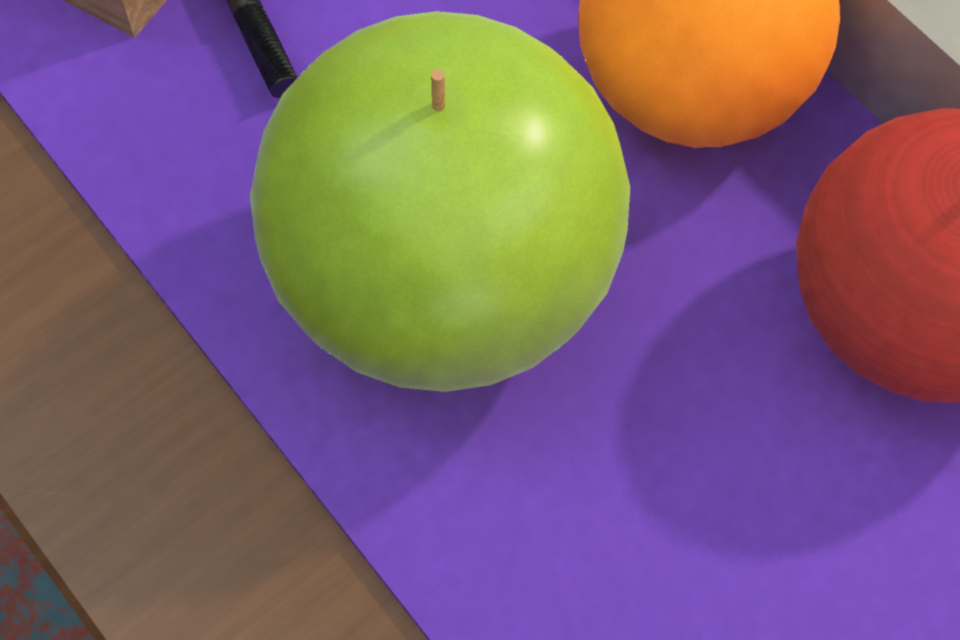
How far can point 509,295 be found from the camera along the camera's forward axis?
0.949 feet

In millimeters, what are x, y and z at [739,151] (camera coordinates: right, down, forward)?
(63, -41, 369)

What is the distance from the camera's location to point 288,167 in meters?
0.29

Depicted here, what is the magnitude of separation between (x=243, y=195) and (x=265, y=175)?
62 mm

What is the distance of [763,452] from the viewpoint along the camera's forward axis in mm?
335

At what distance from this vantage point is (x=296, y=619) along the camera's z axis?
12.64 inches

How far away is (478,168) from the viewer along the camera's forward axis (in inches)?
11.16

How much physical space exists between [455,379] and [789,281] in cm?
9.3

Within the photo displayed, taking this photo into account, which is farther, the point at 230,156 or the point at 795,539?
the point at 230,156

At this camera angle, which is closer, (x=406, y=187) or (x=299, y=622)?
(x=406, y=187)

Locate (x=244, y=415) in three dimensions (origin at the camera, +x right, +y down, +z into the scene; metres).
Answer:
(-0.053, 0.021, 0.341)

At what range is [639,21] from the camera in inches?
12.97

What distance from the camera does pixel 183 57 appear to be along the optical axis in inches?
14.94

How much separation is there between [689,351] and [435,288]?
84 millimetres

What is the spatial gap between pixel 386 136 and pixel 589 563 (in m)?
0.10

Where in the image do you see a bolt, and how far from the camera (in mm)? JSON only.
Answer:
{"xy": [263, 45], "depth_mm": 369}

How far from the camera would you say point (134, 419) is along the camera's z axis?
340 mm

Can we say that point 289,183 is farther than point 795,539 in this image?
No
